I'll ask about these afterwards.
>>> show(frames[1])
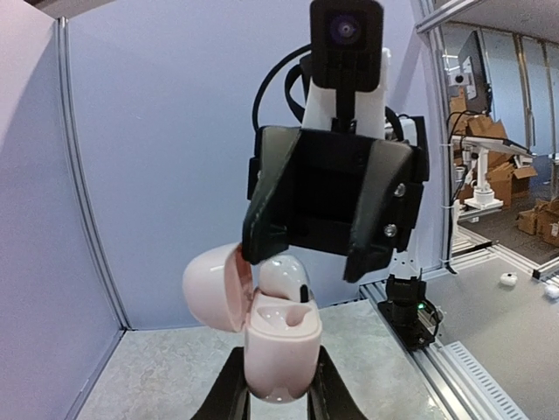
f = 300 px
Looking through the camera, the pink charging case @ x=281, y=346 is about 6 centimeters away.
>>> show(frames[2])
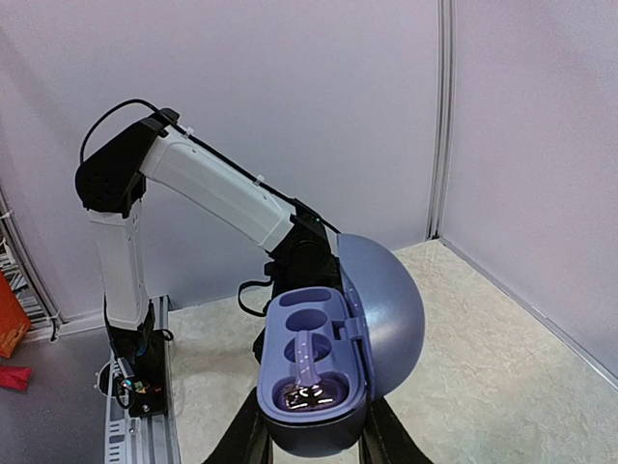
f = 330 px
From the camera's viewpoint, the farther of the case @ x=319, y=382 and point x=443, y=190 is point x=443, y=190.
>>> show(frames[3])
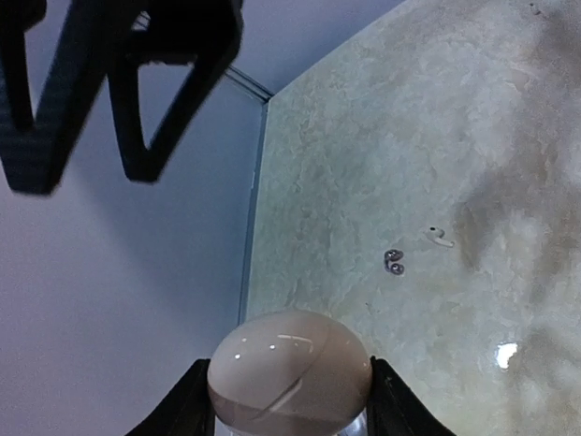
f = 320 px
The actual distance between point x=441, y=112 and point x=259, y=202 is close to 38 centimeters.
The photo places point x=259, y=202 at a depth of 63 centimeters.
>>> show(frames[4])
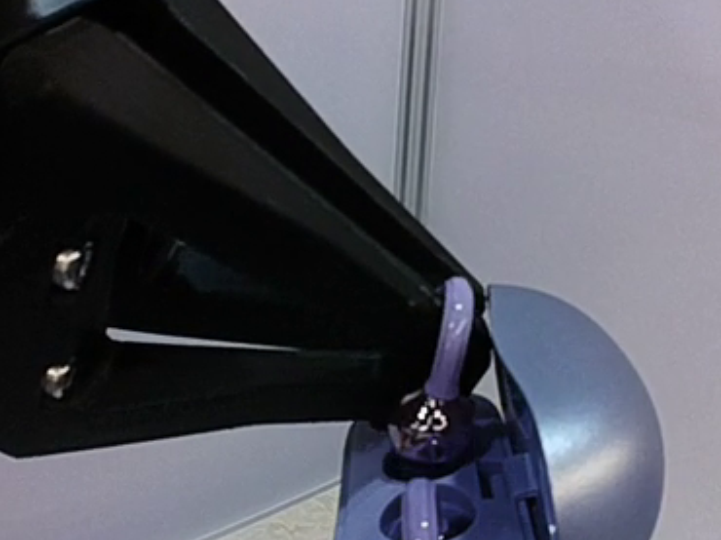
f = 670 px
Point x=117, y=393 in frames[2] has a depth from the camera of 45 centimeters.
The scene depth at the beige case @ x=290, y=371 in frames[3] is 7 centimeters.
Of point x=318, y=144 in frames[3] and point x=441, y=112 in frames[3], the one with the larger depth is point x=318, y=144 in frames[3].
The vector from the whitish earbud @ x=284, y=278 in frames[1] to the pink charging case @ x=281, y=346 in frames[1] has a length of 3 centimeters.
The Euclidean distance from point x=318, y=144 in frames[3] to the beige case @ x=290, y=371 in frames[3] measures 51 centimeters.
